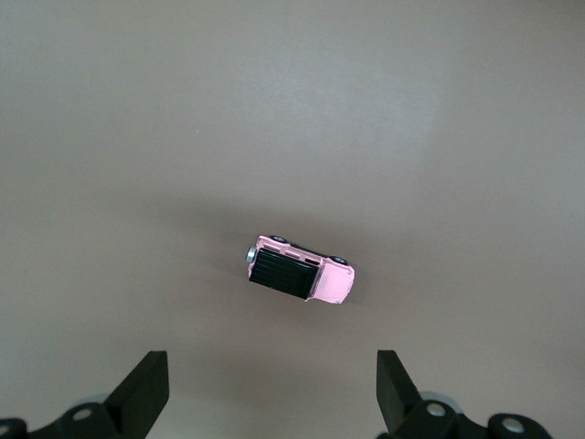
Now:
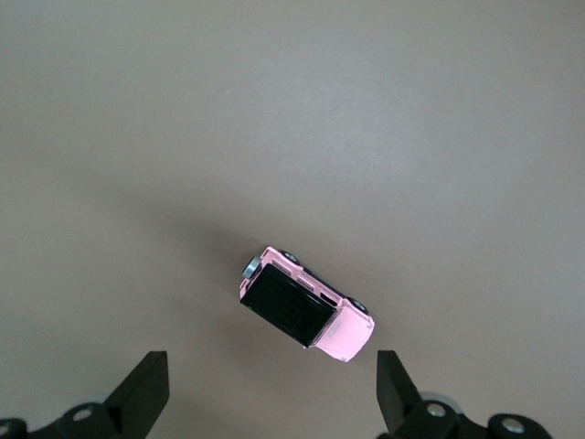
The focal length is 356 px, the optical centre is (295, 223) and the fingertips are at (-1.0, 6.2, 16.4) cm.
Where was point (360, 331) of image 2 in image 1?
[344, 278]
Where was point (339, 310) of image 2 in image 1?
[322, 267]
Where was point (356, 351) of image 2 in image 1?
[346, 294]
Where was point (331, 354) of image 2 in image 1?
[326, 300]
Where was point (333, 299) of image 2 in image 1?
[315, 260]
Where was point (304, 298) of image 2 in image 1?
[294, 265]
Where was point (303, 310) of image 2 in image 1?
[296, 274]
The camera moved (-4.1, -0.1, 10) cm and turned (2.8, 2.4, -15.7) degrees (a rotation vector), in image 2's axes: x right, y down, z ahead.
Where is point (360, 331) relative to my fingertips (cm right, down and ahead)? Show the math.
Match in image 1: (344, 278)
Lens distortion: small
With the camera's turn undone = (344, 278) rotated by (-2.8, -2.4, 15.7) degrees = (310, 305)
Parallax in x = 310 − 360 = -50 px
Pixels from centre = 310 − 295 = 15 px
Depth = (focal length × move right − pixels from centre × move ahead) / parallax = (356 × (-4.1) − 15 × 10) / (-50) = (-1459.6 − 150) / (-50) = -1609.6 / (-50) = 32.2 cm
Right of the camera = (x − centre x) × depth / focal length = (360 − 295) × 32.2 / 356 = 5.9 cm
Down from the camera = (y − centre y) × depth / focal length = (331 − 223) × 32.2 / 356 = 9.8 cm
Offset = (right, down, depth) − fingertips = (5.9, 9.8, 32.2) − (-1.0, 6.2, 16.4) = (6.9, 3.6, 15.8) cm
Is that point where the fingertips would close? no
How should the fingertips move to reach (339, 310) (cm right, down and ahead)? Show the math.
Match in image 1: (322, 267)
Lens distortion: small
With the camera's turn undone = (322, 267) rotated by (-2.8, -2.4, 15.7) degrees = (292, 288)
Parallax in x = 292 − 339 = -47 px
Pixels from centre = 292 − 295 = -3 px
Depth = (focal length × move right − pixels from centre × move ahead) / parallax = (356 × (-4.1) − (-3) × 10) / (-47) = (-1459.6 − (-30)) / (-47) = -1429.6 / (-47) = 30.4 cm
Right of the camera = (x − centre x) × depth / focal length = (339 − 295) × 30.4 / 356 = 3.8 cm
Down from the camera = (y − centre y) × depth / focal length = (310 − 223) × 30.4 / 356 = 7.4 cm
Offset = (right, down, depth) − fingertips = (3.8, 7.4, 30.4) − (-1.0, 6.2, 16.4) = (4.8, 1.2, 14.0) cm
Is that point where the fingertips would close? no
